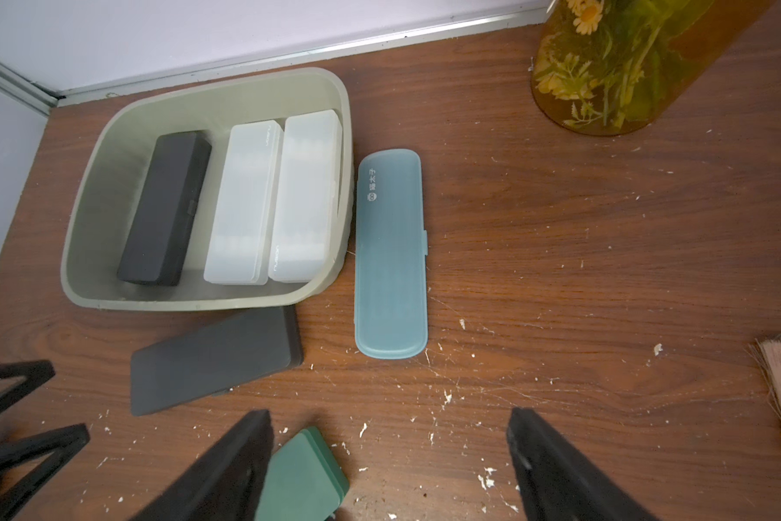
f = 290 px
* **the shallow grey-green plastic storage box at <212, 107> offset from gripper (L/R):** 21 centimetres left
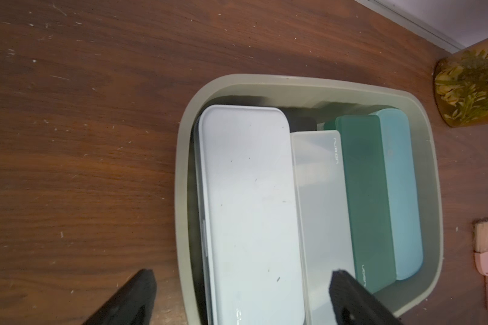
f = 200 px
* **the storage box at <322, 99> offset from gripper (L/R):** 10 centimetres right
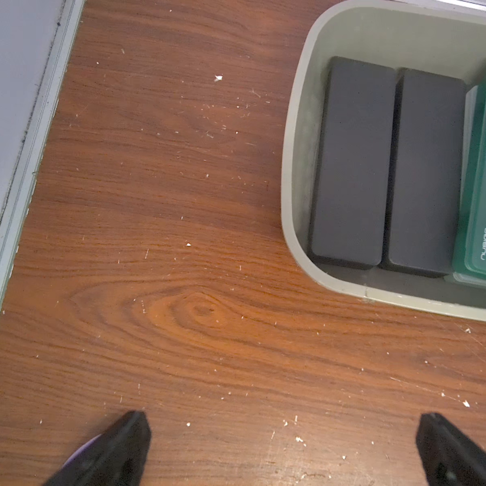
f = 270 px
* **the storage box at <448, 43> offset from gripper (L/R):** 17 centimetres right
